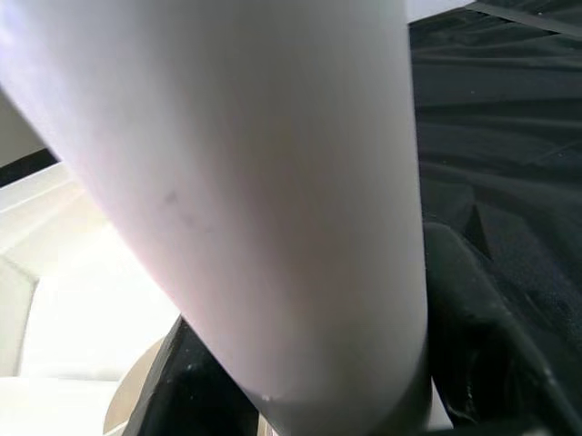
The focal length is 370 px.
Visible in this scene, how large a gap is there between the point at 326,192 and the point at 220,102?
0.02 m

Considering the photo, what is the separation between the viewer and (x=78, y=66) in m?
0.04

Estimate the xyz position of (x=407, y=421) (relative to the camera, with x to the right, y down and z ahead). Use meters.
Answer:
(0.020, 0.036, 0.064)

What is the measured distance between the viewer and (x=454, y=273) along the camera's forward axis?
0.202 ft

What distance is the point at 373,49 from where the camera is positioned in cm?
4.5

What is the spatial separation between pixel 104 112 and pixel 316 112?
24 millimetres

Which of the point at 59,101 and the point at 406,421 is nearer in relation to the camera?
the point at 59,101

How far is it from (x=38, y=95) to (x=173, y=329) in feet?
0.15

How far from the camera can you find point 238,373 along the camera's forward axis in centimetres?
5.9

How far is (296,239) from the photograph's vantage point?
1.94 inches

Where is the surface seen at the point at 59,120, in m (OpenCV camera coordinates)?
(-0.028, -0.011, 0.044)

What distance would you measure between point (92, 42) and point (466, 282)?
0.06 meters

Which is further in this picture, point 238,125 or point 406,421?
point 406,421

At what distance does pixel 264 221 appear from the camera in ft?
0.15

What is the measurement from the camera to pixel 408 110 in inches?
2.13

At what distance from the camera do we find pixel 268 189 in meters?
0.04

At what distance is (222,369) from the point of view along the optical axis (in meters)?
0.06

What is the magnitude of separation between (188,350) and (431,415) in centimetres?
4.6

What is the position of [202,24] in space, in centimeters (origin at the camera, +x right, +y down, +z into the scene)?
(-0.9, -1.9, 3.7)

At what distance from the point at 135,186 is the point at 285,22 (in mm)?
27
